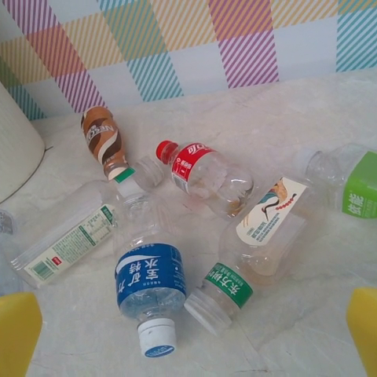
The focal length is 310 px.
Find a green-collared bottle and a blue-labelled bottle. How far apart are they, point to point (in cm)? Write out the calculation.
Green-collared bottle: pixel (262, 235), depth ≈ 25.9 cm
Blue-labelled bottle: pixel (150, 283), depth ≈ 26.2 cm
Offset across the image ≈ 10.2 cm
Depth offset = 26.2 - 25.9 = 0.3 cm
Straight-line distance = √(offset across the image² + depth offset²) = √(10.2² + 0.3²) = 10.2 cm
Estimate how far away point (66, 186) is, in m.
0.497
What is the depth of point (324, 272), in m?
0.281
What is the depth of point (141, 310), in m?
0.265
